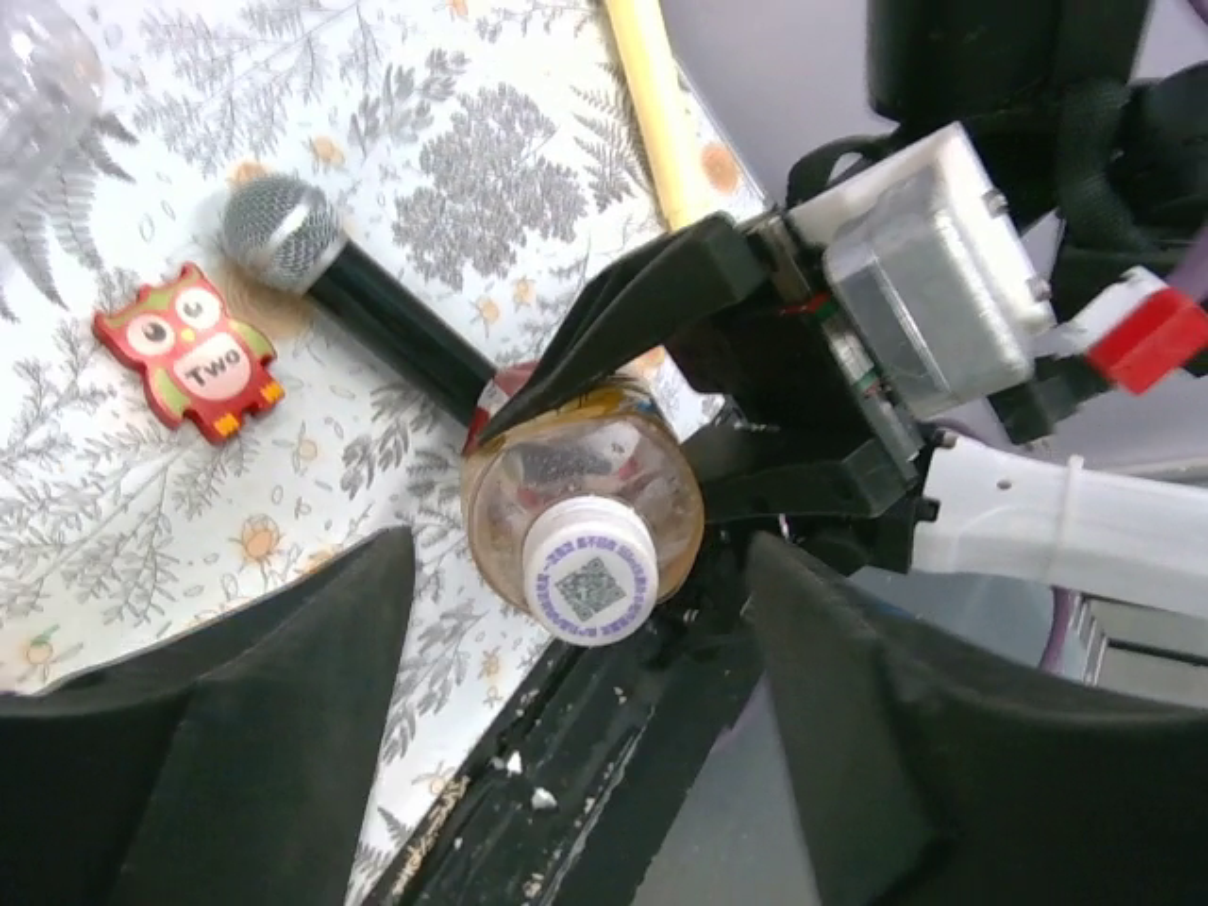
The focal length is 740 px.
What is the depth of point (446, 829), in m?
0.375
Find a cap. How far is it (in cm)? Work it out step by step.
Location: (589, 555)
Edge pixels: (590, 497), (590, 646)
Size in pixels = 646 - 497 = 149 px
Actual size ≈ 3.3 cm
Depth = focal length · actual size / size in pixels = 740 · 3.3 / 149 = 16.4 cm
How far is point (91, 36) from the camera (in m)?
0.327
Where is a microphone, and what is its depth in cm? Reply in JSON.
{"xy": [284, 234], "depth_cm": 31.7}
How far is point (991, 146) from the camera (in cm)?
22.1
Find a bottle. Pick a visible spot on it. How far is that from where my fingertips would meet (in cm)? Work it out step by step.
Where the fingertips would meet: at (582, 549), depth ≈ 14.9 cm
Bottle: at (580, 501), depth ≈ 16.9 cm
Ahead = object depth - fingertip depth = 16.9 - 14.9 = 2.0 cm
Right of the fingertips ≈ -0.1 cm
Down from the fingertips ≈ -0.9 cm
Distance = √(ahead² + right² + down²) = √(2.0² + (-0.1)² + (-0.9)²) = 2.2 cm
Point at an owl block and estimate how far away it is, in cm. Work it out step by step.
Location: (202, 359)
Edge pixels: (143, 288), (242, 416)
Size in pixels = √((242 - 143)² + (416 - 288)²) = 162 px
Actual size ≈ 6.6 cm
Depth = focal length · actual size / size in pixels = 740 · 6.6 / 162 = 30.1 cm
